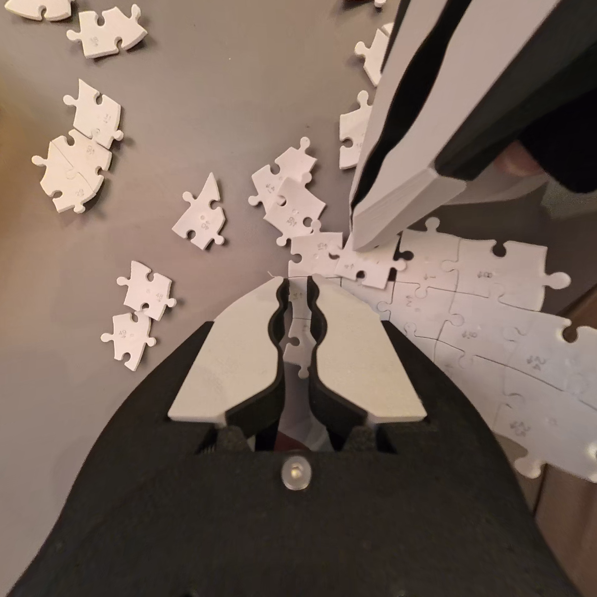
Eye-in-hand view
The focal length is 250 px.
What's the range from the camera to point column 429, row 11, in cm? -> 7.3 centimetres
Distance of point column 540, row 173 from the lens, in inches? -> 3.1 inches
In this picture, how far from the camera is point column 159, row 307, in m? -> 0.154 metres
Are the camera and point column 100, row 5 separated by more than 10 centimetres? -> yes
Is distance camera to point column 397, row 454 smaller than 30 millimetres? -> no
